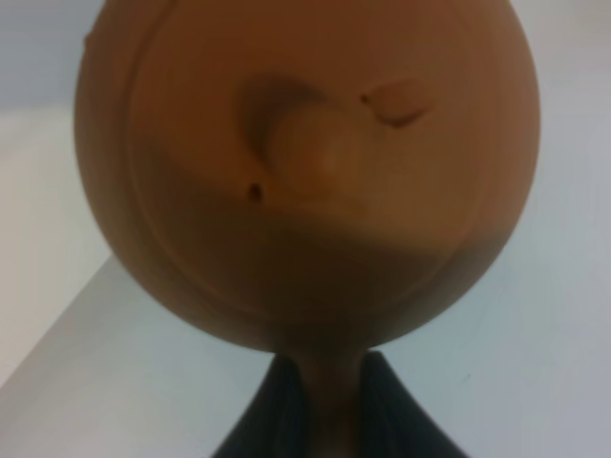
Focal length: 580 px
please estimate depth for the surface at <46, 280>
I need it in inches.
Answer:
~13.6 inches.
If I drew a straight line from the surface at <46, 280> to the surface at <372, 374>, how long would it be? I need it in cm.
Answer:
~29.3 centimeters.
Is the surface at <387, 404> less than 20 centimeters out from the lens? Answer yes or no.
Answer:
Yes.
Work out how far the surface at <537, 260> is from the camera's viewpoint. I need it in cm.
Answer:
~31.0 centimeters.
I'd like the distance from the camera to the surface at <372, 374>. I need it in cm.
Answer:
~10.3 centimeters.
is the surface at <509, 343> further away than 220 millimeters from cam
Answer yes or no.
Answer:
Yes.
